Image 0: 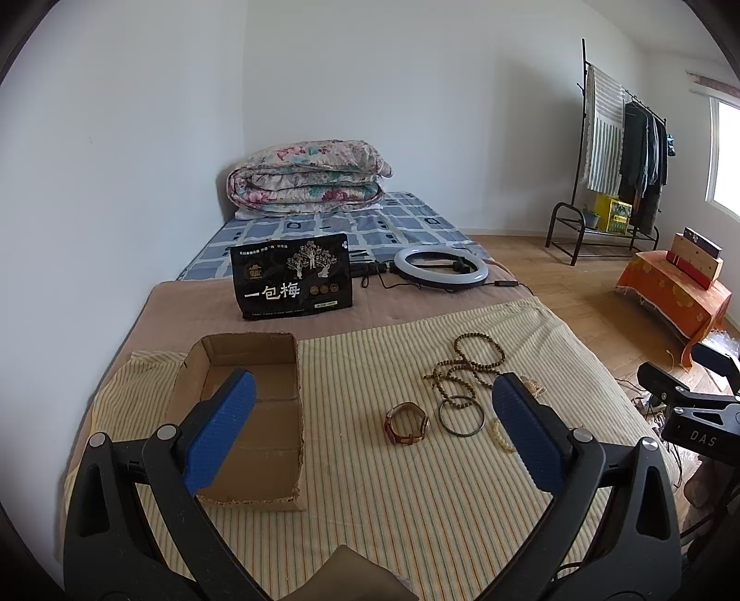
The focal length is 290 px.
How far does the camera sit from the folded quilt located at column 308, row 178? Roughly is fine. Approx. 1.17 metres
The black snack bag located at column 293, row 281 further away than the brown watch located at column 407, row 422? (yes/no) Yes
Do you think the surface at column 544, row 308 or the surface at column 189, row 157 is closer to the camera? The surface at column 544, row 308
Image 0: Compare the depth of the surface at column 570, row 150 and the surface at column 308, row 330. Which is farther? The surface at column 570, row 150
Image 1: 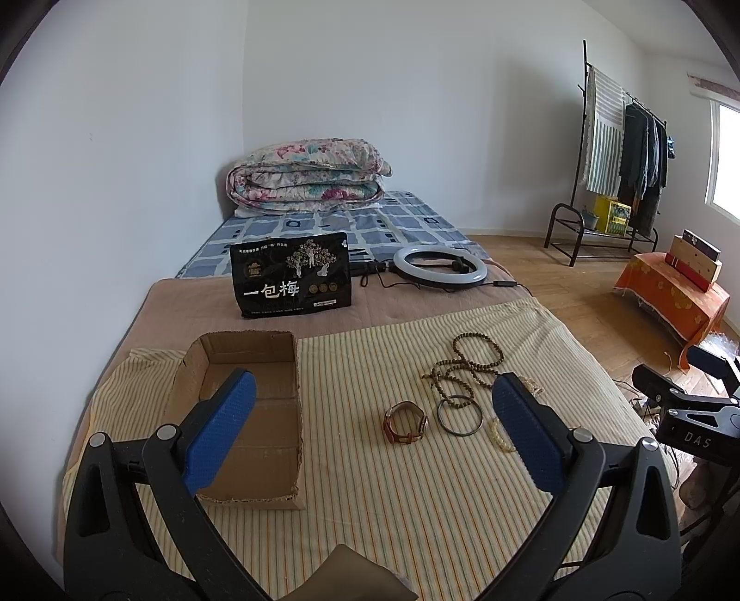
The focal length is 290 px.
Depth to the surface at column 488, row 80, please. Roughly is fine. Approx. 1.40 metres
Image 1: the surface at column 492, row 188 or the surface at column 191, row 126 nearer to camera The surface at column 191, row 126
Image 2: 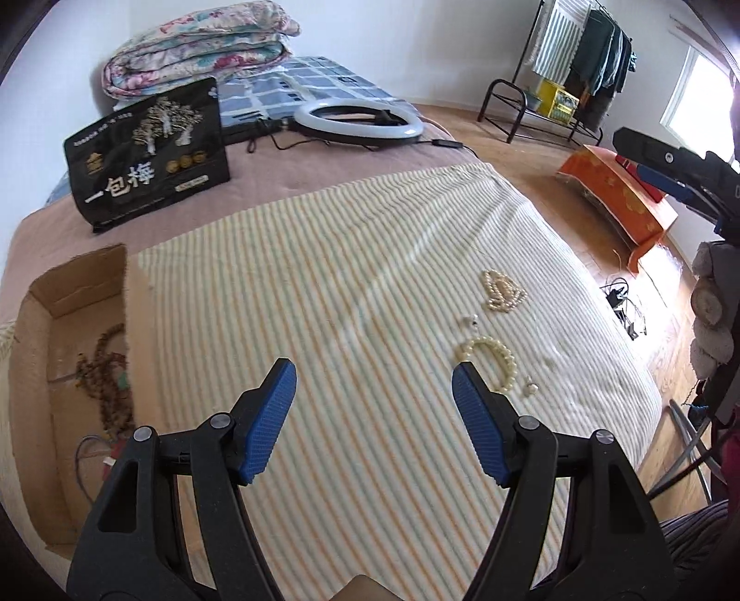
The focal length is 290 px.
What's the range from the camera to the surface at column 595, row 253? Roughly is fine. Approx. 0.98 metres
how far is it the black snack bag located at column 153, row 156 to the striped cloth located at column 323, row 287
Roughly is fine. Approx. 0.29 metres
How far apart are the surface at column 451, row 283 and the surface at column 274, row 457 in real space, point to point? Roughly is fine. Approx. 0.23 metres
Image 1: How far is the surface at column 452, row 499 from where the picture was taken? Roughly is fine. Approx. 0.26 metres
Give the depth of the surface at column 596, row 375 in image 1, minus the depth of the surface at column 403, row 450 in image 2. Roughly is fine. 0.22 metres
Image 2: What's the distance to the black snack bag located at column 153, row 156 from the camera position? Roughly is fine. Approx. 0.25 metres
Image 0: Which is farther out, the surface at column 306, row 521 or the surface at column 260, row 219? The surface at column 260, row 219
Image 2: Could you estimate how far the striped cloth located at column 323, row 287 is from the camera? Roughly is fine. Approx. 0.26 metres
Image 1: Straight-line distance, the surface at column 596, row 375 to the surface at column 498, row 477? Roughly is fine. Approx. 0.32 metres
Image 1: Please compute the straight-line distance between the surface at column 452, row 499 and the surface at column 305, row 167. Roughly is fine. Approx. 1.23 metres
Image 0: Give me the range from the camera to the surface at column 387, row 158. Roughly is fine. Approx. 1.63 metres
